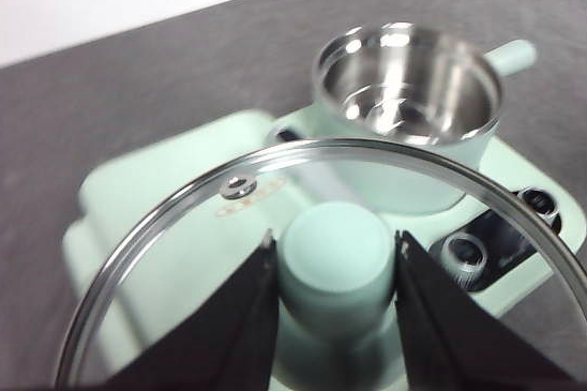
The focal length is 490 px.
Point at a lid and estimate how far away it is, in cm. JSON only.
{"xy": [299, 241], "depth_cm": 11.4}
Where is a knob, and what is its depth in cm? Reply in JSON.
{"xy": [463, 252], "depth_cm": 35.9}
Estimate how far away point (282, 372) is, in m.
0.117
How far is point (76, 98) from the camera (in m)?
0.561
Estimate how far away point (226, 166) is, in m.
0.187
